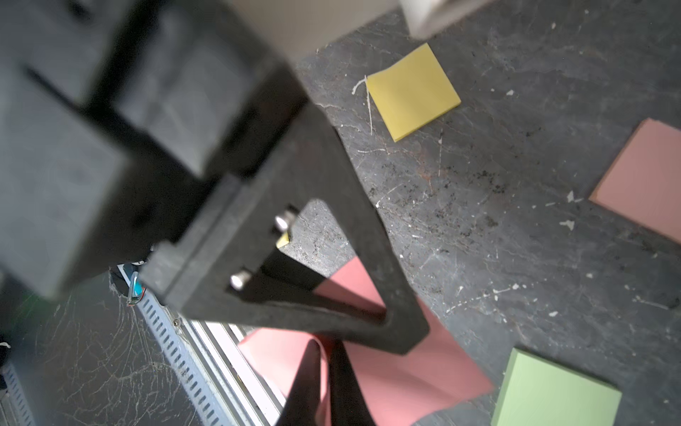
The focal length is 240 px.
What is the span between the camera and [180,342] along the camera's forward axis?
0.35 metres

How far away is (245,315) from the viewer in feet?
0.24

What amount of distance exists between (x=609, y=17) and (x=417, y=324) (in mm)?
347

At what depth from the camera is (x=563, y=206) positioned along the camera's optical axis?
9.05 inches

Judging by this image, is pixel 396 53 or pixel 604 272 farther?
pixel 396 53

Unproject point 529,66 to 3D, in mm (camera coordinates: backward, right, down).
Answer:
(-243, 206, -140)

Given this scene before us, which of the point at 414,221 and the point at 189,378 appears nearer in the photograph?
the point at 414,221

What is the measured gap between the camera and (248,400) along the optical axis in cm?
31.9

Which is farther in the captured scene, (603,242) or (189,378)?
(189,378)

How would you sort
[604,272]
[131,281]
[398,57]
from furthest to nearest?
[131,281]
[398,57]
[604,272]

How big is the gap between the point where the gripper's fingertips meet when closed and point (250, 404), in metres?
0.31

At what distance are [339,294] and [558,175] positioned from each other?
0.27m

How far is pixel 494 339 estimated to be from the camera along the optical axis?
0.24m

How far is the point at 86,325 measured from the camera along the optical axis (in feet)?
1.36

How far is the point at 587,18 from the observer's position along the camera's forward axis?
23.1 cm

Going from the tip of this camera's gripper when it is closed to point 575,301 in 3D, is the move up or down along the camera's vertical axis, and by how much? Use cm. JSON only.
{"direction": "down", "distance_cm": 2.7}

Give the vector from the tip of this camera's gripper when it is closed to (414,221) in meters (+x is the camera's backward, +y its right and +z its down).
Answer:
(-0.173, 0.097, -0.042)

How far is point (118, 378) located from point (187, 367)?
0.14 m

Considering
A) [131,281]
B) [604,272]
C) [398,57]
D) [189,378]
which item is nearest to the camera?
[604,272]

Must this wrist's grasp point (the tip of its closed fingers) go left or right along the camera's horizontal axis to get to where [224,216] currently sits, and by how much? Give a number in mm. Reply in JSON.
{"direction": "left", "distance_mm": 25}

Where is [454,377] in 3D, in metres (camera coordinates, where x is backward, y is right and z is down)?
(-0.094, 0.050, 0.060)

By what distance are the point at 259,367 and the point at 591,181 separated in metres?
0.32

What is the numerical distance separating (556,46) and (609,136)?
0.10 meters

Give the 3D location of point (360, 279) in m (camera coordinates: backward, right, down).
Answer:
(-0.083, 0.011, 0.022)

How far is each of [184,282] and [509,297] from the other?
28.9 centimetres

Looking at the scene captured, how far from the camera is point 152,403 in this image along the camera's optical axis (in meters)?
0.36

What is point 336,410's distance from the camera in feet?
0.21
